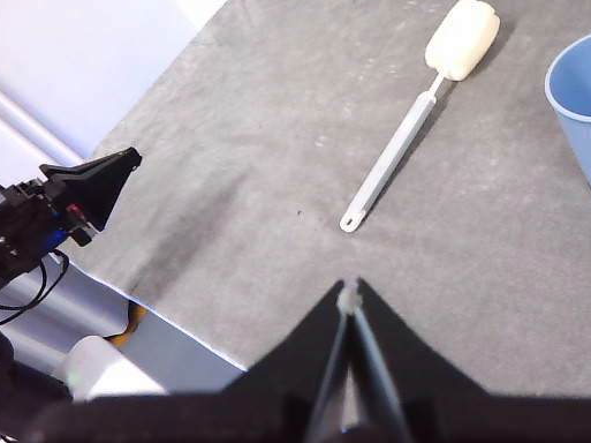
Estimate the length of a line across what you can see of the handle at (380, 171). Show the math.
Actual size ≈ 16.2 cm
Edge pixels: (344, 230), (431, 92)
Size in the image = √((431 - 344)² + (230 - 92)²) = 163 px
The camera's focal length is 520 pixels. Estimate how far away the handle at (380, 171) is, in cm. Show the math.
Depth = focal length · actual size / size in the image = 520 · 16.2 / 163 = 51.7 cm
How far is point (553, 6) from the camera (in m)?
0.535
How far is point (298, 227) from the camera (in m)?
0.515
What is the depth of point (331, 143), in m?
0.570
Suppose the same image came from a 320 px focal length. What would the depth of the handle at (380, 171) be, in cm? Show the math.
Depth = focal length · actual size / size in the image = 320 · 16.2 / 163 = 31.8 cm
